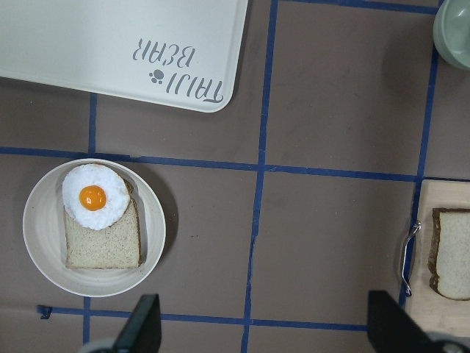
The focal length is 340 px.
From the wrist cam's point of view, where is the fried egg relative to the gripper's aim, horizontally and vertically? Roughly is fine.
left by 207 mm, up by 5 mm

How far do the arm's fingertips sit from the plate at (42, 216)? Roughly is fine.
442 mm

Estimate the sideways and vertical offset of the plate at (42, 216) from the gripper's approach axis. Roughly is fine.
left by 293 mm, down by 30 mm

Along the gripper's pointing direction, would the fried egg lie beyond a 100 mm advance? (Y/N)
Y

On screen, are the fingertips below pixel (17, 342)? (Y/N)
N

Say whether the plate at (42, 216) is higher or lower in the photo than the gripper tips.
higher

